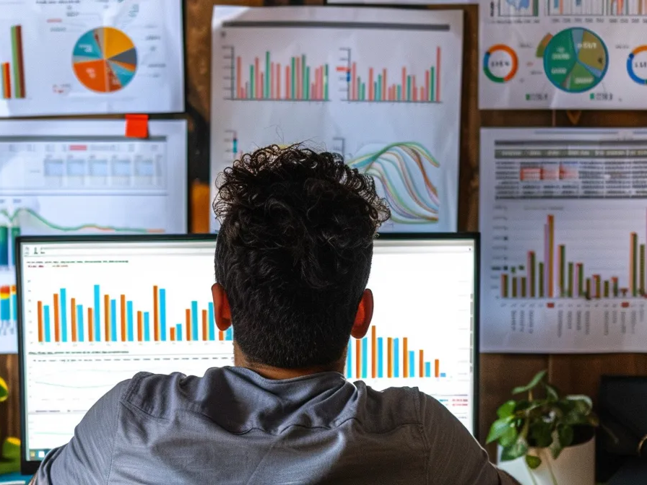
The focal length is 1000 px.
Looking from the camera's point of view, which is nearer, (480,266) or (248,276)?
(248,276)

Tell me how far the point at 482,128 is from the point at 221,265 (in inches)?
34.1

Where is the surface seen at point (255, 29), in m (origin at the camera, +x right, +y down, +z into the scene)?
(-0.12, -0.37, 1.72)

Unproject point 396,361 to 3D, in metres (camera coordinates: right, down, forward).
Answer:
(0.12, 0.19, 1.62)

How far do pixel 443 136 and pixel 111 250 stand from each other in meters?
0.61

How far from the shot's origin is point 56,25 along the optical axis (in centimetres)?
171

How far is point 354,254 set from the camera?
3.30ft

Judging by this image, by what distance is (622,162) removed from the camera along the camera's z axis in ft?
5.86

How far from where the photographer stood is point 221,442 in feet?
2.97

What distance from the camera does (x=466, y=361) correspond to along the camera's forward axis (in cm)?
163

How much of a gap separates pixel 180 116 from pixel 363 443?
37.7 inches

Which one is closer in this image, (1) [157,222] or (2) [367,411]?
(2) [367,411]

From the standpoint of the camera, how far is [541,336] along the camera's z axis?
180 centimetres

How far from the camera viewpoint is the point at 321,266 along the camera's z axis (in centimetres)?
99

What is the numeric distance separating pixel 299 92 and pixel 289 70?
4 cm

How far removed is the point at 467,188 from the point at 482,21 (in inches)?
11.5

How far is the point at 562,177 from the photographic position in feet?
5.85

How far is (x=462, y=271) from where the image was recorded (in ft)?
5.30

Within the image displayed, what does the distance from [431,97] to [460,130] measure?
79 millimetres

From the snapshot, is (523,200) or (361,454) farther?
(523,200)

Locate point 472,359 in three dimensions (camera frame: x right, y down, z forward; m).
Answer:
(0.24, 0.19, 1.63)
